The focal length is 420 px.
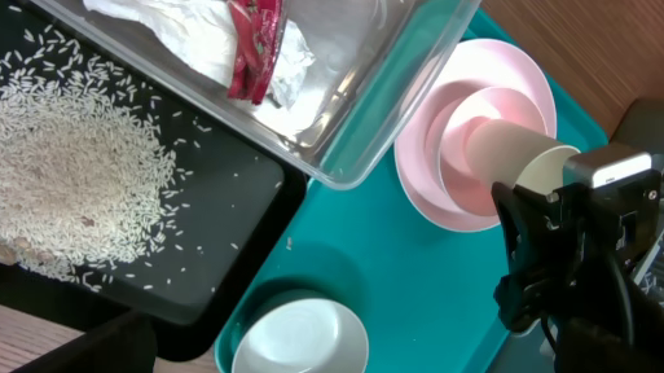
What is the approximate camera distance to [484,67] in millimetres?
392

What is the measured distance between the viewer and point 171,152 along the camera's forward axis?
34.3 centimetres

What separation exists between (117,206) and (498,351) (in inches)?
16.94

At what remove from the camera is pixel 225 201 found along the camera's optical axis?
36.4 cm

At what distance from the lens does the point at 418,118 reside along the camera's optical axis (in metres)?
0.385

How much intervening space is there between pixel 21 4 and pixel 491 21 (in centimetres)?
37.1

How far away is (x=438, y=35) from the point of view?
0.290m

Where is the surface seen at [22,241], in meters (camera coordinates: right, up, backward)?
(-0.231, -0.041, -0.326)

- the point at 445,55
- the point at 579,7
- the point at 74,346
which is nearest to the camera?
the point at 74,346

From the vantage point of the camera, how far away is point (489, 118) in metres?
0.395

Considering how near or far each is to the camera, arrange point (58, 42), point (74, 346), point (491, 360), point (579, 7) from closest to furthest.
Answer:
point (74, 346), point (58, 42), point (579, 7), point (491, 360)

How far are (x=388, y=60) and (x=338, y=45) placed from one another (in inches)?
1.77

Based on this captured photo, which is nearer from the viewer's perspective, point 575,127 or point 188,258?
point 188,258

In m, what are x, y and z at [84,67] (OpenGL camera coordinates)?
(-0.179, 0.086, -0.313)

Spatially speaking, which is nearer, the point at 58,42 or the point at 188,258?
the point at 58,42

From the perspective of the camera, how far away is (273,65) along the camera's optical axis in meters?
0.296

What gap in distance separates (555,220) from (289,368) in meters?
0.289

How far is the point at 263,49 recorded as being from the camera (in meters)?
0.288

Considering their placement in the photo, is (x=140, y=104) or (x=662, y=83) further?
(x=662, y=83)

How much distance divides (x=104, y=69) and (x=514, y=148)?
31.7 centimetres

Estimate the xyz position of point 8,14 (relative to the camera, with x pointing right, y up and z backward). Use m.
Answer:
(-0.218, 0.116, -0.295)

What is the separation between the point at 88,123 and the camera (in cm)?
32.1

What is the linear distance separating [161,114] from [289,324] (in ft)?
0.718
